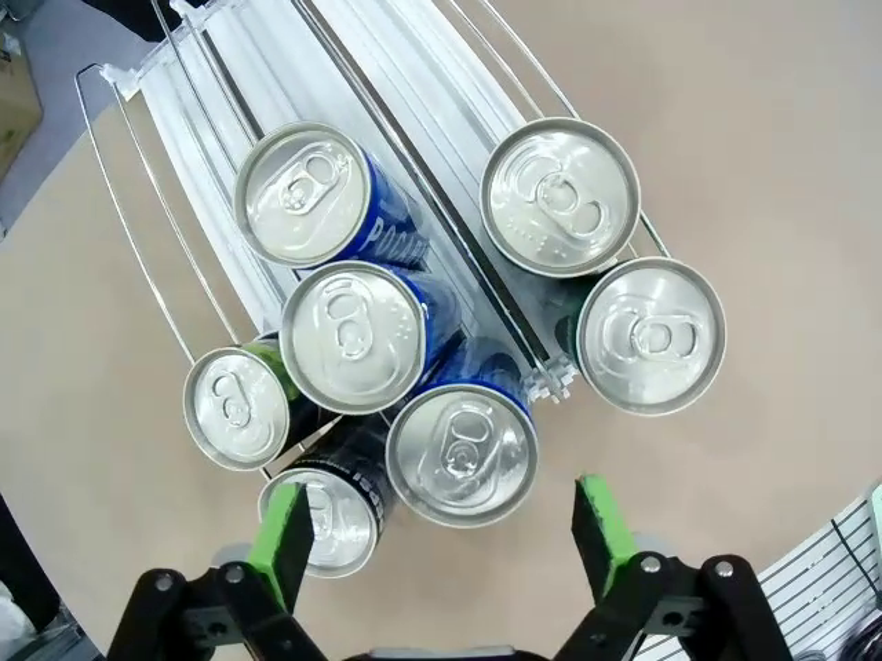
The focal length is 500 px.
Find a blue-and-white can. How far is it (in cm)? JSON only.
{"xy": [365, 327], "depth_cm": 16.2}
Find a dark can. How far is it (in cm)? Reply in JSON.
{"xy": [341, 471], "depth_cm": 18.9}
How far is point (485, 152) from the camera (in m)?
0.282
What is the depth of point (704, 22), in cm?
25.7
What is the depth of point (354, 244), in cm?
16.6
